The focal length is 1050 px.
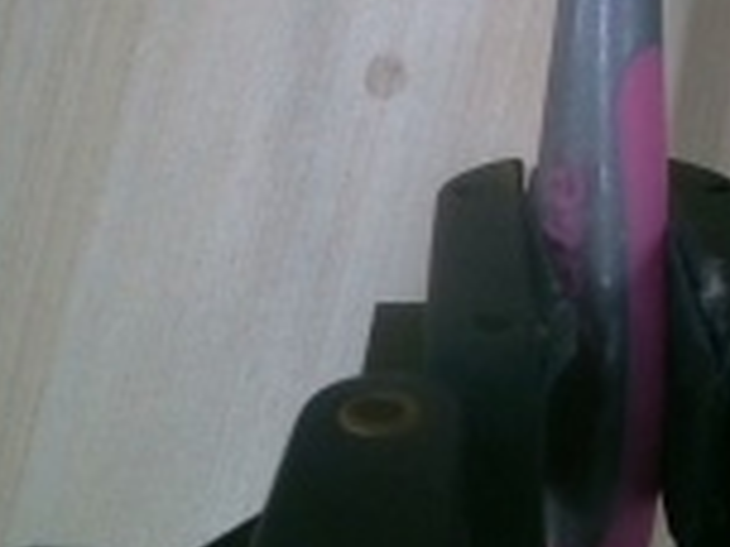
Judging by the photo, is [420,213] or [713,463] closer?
[713,463]

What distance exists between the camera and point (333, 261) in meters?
0.157

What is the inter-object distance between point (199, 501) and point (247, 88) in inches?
2.43

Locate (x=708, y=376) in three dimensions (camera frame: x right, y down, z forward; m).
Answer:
(0.026, 0.008, 0.077)

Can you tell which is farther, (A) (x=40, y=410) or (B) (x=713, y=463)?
(A) (x=40, y=410)

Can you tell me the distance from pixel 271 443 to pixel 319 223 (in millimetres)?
33

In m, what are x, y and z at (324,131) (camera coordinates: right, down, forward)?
(-0.006, -0.021, 0.158)

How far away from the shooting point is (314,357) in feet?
0.516

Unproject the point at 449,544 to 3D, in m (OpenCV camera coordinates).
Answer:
(0.005, 0.016, 0.062)

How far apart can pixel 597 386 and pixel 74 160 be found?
10.2 centimetres

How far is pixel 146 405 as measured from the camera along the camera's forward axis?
162mm

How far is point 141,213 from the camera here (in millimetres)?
162

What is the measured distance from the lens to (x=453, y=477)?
0.068 m

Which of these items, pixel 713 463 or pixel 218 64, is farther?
pixel 218 64

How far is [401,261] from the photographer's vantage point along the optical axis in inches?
6.11

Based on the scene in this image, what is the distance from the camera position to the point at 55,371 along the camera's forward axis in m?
0.164

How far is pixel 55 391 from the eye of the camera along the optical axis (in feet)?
0.538

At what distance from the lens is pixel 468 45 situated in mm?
154

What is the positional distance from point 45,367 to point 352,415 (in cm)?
10.2

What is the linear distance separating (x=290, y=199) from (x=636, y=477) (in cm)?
8.2

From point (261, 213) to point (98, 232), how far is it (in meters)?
0.025
